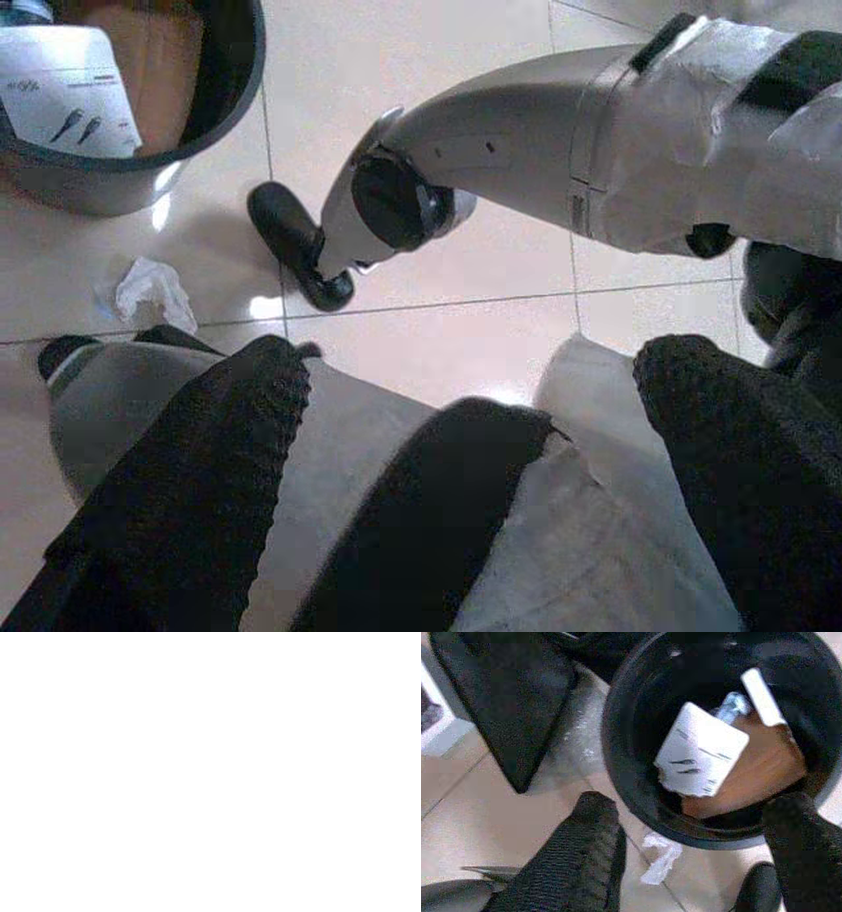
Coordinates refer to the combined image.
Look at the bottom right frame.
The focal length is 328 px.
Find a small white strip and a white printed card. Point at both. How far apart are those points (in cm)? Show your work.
Small white strip: at (761, 696), depth ≈ 40.6 cm
White printed card: at (701, 750), depth ≈ 42.6 cm
Offset in the image plane ≈ 9.9 cm
Depth offset = 42.6 - 40.6 = 2.0 cm
Straight-line distance = √(offset in the image plane² + depth offset²) = √(9.9² + 2.0²) = 10.1 cm
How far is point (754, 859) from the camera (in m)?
0.55
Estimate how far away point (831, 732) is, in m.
0.33
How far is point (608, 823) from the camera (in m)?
0.09
